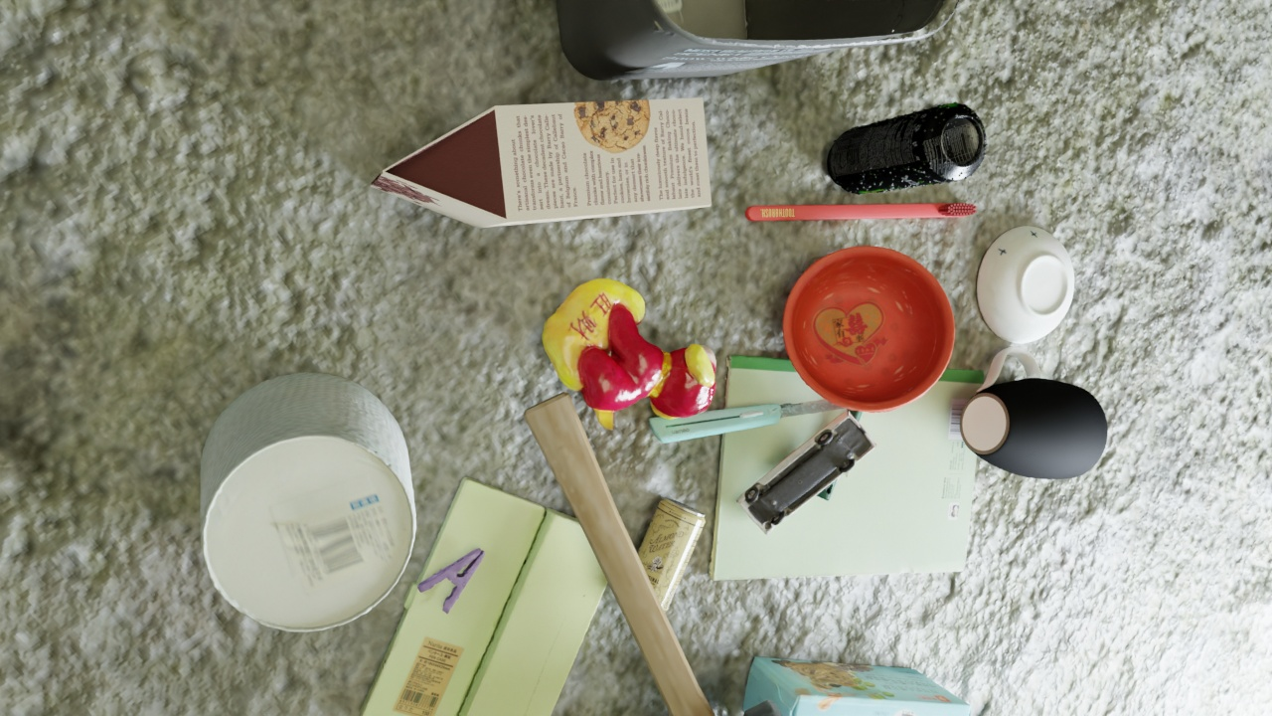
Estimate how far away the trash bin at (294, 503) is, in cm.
54.2
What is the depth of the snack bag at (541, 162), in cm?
60.3
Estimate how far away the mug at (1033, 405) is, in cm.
77.6
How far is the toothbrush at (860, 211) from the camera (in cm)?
73.8
